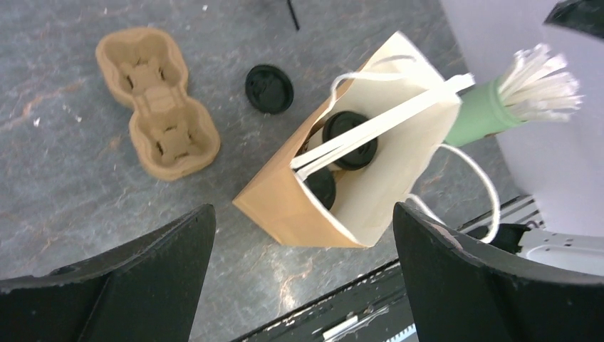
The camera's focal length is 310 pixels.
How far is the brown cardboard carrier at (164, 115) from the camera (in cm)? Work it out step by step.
True size ~ 21.8 cm
Edge pixels: (127, 29), (190, 173)
Size in pixels = sqrt((190 - 127)**2 + (173 - 29)**2) = 157 px
Distance = focal length * true size / size in pixels = 310 * 21.8 / 157 = 43.0 cm
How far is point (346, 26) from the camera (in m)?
0.68
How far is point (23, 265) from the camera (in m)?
0.38
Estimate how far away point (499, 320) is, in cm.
6.7
